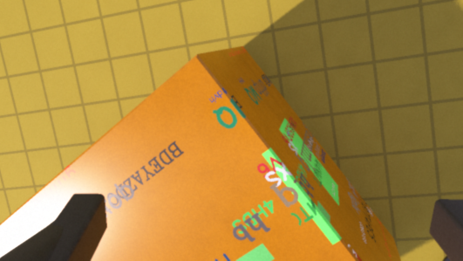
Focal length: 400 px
The box @ (211, 179), relative to the gripper: left side or right side?
(a) right
(b) left
Answer: (b)
How far left/right must the TCP travel to sit in line with point (432, 200)?
(a) left by 3.7 inches
(b) right by 3.7 inches
Answer: (b)
The box @ (211, 179) — depth?
(a) 18.4 inches
(b) 10.2 inches
(c) 5.7 inches
Answer: (c)
